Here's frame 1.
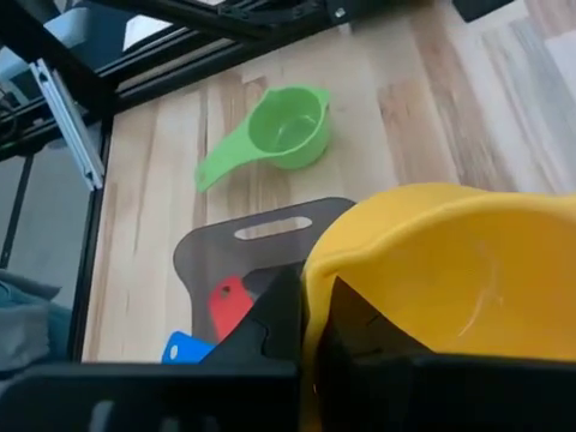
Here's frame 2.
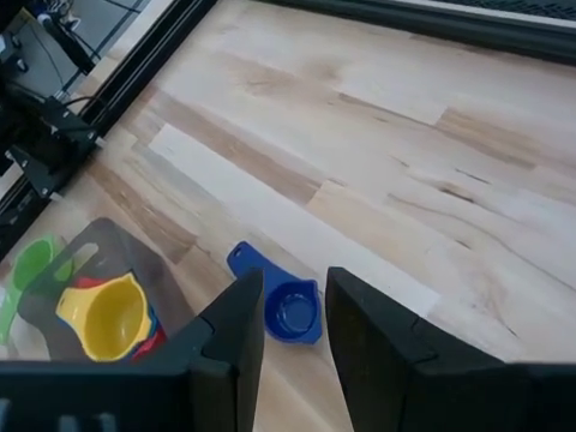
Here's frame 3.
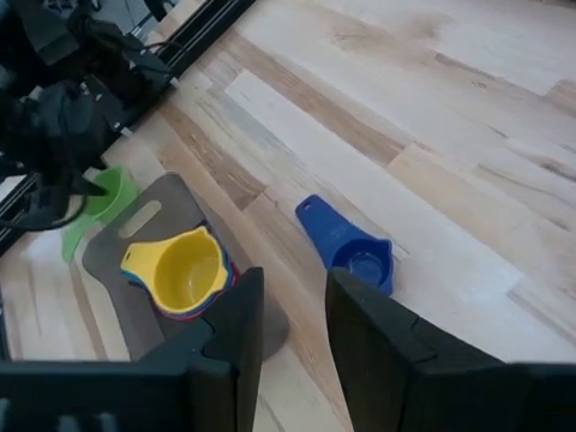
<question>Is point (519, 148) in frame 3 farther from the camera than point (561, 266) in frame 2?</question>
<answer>Yes.</answer>
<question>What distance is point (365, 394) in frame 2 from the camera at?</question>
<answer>Roughly 0.077 metres.</answer>
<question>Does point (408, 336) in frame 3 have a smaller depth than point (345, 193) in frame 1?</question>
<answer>Yes.</answer>
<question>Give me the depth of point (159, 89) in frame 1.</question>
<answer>Roughly 0.467 metres.</answer>
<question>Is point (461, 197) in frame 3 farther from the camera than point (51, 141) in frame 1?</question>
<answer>No.</answer>
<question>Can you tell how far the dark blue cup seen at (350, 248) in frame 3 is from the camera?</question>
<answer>Roughly 0.342 metres.</answer>
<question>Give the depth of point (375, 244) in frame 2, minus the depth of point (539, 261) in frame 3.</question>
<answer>0.050 metres.</answer>
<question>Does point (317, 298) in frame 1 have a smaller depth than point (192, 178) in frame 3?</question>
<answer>Yes.</answer>
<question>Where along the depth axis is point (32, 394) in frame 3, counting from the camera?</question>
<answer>Roughly 0.032 metres.</answer>
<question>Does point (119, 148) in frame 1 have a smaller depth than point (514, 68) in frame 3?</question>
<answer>No.</answer>
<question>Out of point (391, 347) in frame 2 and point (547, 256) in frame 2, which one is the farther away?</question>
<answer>Point (547, 256) in frame 2.</answer>
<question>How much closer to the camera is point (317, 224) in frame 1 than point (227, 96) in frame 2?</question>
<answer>0.181 metres.</answer>
